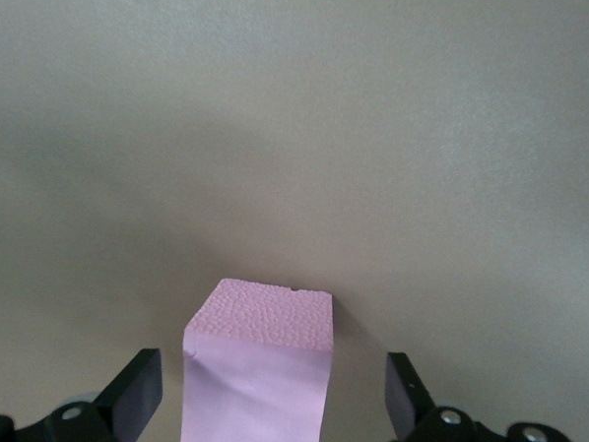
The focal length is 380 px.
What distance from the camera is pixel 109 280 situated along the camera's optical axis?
210mm

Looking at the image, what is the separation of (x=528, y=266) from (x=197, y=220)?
17.0cm

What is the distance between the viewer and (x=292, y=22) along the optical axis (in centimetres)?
17.8

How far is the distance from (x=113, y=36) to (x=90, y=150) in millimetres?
57

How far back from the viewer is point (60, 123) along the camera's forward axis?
0.197 m

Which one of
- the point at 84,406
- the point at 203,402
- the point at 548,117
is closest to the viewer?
the point at 84,406

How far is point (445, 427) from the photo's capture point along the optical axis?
0.325ft

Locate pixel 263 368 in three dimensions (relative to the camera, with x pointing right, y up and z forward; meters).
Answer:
(-0.012, -0.057, 0.146)

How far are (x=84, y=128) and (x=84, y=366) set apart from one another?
13.6 centimetres

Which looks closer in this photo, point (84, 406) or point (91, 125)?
point (84, 406)

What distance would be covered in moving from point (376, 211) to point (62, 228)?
168 mm

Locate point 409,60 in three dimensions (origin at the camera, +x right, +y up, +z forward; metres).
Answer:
(0.053, 0.074, 0.176)

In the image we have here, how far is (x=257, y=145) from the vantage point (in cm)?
19.0

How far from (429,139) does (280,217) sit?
0.082m

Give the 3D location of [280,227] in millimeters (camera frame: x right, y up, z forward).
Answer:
(-7, -4, 196)

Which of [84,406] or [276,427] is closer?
[84,406]

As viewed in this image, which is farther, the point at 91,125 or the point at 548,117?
the point at 91,125

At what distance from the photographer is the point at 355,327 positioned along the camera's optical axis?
0.201m

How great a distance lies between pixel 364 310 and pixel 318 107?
4.16 inches

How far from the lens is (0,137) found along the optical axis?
0.201m

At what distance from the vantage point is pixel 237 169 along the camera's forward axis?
19.3 cm

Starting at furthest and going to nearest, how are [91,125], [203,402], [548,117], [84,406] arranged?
[91,125], [548,117], [203,402], [84,406]

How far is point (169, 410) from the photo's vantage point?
0.223 metres
